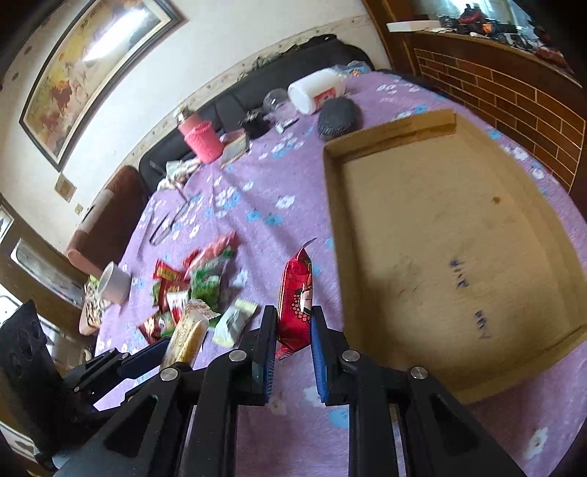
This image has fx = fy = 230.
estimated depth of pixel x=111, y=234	46.7 inches
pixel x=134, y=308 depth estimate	14.1 inches
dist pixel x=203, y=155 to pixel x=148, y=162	51.9 inches
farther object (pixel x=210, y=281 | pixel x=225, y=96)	pixel x=225, y=96
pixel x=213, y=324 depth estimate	8.9 inches
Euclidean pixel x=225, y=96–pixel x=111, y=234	47.7 inches
